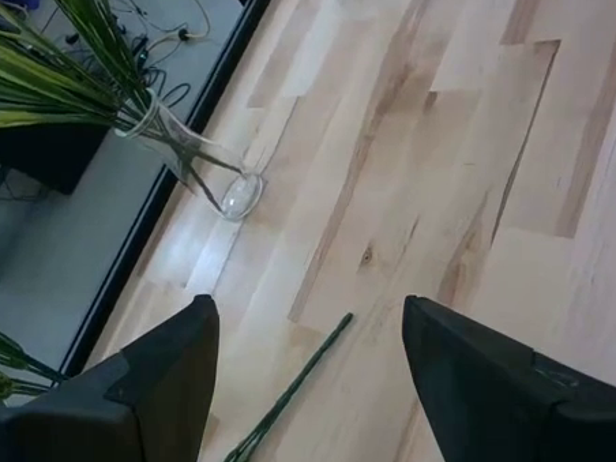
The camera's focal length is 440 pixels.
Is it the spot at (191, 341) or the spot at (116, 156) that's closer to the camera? the spot at (191, 341)
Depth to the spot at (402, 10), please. 0.45 meters
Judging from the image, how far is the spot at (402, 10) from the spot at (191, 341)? 0.45 meters
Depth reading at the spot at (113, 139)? 2.55 meters
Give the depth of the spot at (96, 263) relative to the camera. 2.10 meters
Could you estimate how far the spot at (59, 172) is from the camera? 2.47 meters
